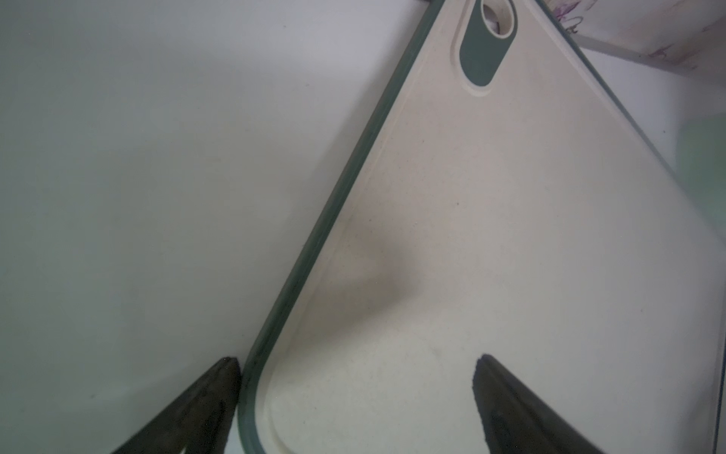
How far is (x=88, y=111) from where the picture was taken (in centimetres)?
8.2

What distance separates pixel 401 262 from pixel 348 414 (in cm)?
6.4

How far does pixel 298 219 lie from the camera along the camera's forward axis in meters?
0.10

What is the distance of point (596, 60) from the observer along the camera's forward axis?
0.641ft

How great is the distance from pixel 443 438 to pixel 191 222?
0.14 m

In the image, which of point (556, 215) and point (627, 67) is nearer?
point (556, 215)

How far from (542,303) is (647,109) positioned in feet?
0.67

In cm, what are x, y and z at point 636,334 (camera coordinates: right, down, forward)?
(21.2, 7.9, 19.3)

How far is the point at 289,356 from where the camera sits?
0.10 m

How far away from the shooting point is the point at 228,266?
0.307ft

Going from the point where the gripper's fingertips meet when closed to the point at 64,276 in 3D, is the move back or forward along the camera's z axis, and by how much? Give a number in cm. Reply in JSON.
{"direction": "back", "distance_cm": 1.8}

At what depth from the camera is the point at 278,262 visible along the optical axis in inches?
3.92

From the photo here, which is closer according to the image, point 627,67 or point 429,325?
point 429,325

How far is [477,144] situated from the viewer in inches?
5.63

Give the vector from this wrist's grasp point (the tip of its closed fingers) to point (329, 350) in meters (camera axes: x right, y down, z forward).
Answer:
(-0.013, -0.002, 0.008)

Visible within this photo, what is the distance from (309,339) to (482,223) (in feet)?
0.35

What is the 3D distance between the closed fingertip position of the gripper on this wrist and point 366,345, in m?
0.01

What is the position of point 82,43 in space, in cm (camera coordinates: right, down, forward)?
(-9.1, -5.5, 8.3)

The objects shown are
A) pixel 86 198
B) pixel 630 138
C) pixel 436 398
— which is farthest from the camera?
pixel 630 138

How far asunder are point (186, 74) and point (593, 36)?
28.7 centimetres

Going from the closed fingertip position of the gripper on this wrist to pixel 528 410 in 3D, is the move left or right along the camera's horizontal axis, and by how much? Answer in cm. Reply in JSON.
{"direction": "right", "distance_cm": 4.5}

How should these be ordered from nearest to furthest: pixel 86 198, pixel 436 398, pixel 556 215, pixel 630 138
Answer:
pixel 86 198
pixel 436 398
pixel 556 215
pixel 630 138

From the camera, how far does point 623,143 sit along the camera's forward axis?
19.9 centimetres

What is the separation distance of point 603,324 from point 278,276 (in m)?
0.22

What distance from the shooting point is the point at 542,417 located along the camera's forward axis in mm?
65

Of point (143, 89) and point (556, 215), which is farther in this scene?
point (556, 215)

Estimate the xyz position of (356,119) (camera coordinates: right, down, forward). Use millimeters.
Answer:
(-2, -44, 114)
